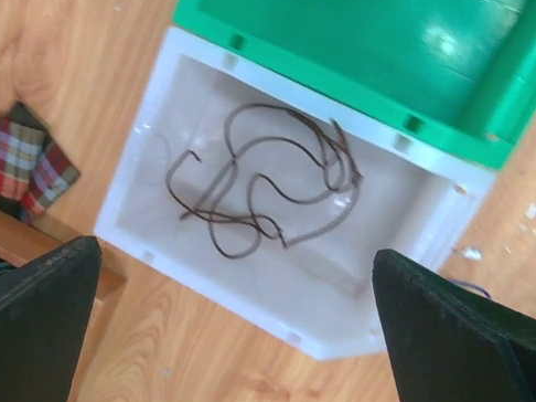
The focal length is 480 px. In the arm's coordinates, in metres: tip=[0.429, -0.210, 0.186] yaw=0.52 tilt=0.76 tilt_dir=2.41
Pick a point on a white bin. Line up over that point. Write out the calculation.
White bin: pixel (298, 289)
Going straight down, the gripper lands at: (311, 183)
Offset right in the picture ≈ -0.001 m
Offset up in the picture ≈ -0.060 m
Picture right, in the arm's axes = (cos(yaw), sin(yaw)) = (cos(0.52), sin(0.52)) = (0.868, 0.497)
Picture up, in the arm's axes = (-sin(yaw), cos(yaw)) = (-0.497, 0.868)
Move = offset right * picture right + offset up * picture up = -0.001 * (0.868, 0.497) + (-0.060) * (-0.497, 0.868) = (0.029, -0.053) m
New position = tip + move = (0.429, -0.210) + (0.029, -0.053) = (0.458, -0.263) m
Distance to move = sqrt(0.029^2 + (-0.053)^2) = 0.060 m
Lined up to begin with (within 0.02 m)? 0.060 >= 0.02, so no
